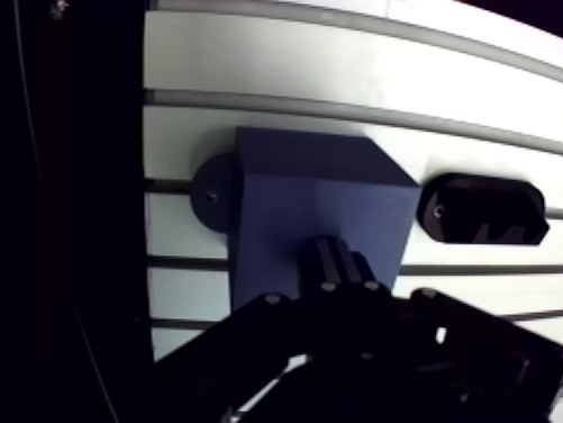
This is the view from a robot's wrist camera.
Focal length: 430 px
Prompt: how far away is the surface at (345, 54) from the camera in this shot
Response: It's about 215 millimeters away.

Prompt: Identify the one closer to the camera: the surface at (505, 144) or the blue block at (319, 208).
Response: That would be the blue block at (319, 208).

Prompt: Say how far the blue block at (319, 208) is from the surface at (505, 144).
Response: Approximately 157 millimeters.

Prompt: Estimate the camera's range to the surface at (434, 180).
Response: Estimated at 252 millimeters.

Prompt: How far does the surface at (427, 145) sit from the surface at (345, 54)?
Response: I get 74 millimeters.

Prompt: Has the surface at (184, 50) got more than 100 millimeters of space between it and the camera? (Y/N)
Response: Y

Prompt: Which is at a greater distance from the camera, the surface at (191, 295) or the surface at (442, 45)?
Response: The surface at (191, 295) is the farther one.

